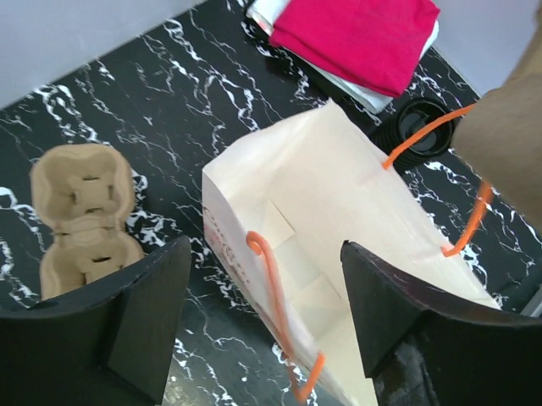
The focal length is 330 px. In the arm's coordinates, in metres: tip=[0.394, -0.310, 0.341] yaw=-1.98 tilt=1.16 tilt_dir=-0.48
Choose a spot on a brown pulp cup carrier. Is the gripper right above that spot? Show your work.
Brown pulp cup carrier: pixel (83, 198)
Where the gripper would land: (230, 284)
Error right in the picture ≈ -0.197 m
Error up in the picture ≈ 0.102 m
Picture right, in the arm's axes = (cos(yaw), sin(yaw)) = (cos(-1.98), sin(-1.98)) = (-0.398, -0.917)
Picture up, in the arm's axes = (-sin(yaw), cos(yaw)) = (0.917, -0.398)
Move = error right × picture right + error up × picture up = -0.197 × (-0.398, -0.917) + 0.102 × (0.917, -0.398) = (0.172, 0.140) m
Goal = tip + move = (0.394, -0.310) + (0.172, 0.140) = (0.566, -0.170) m
Length of the move = √(0.172² + 0.140²) = 0.222 m
Lined up (within 0.02 m)? 0.222 ≥ 0.02, so no
